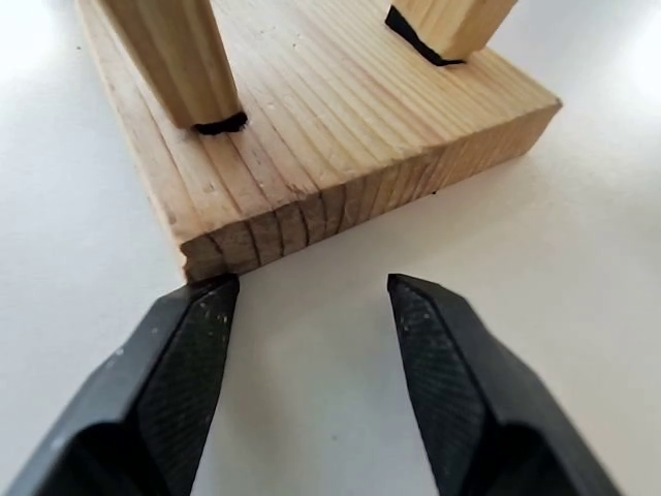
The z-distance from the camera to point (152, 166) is 4 in.
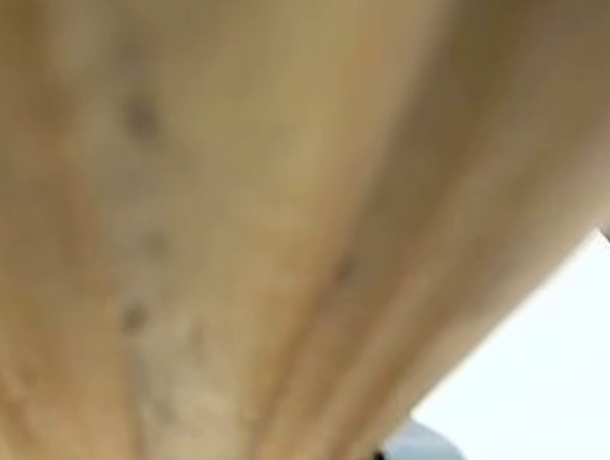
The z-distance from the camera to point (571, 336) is 24 in.
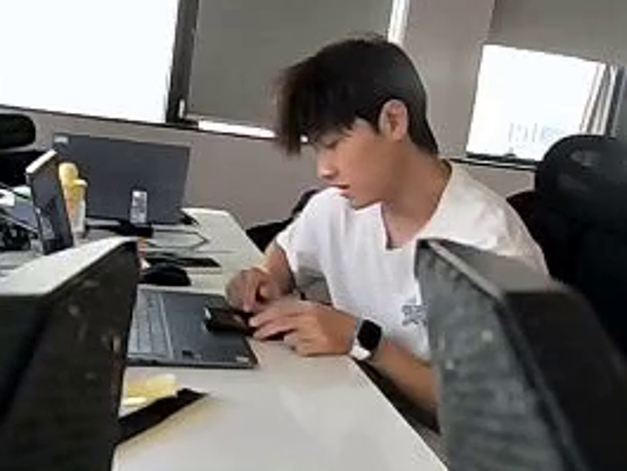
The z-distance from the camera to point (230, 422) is 28 in.
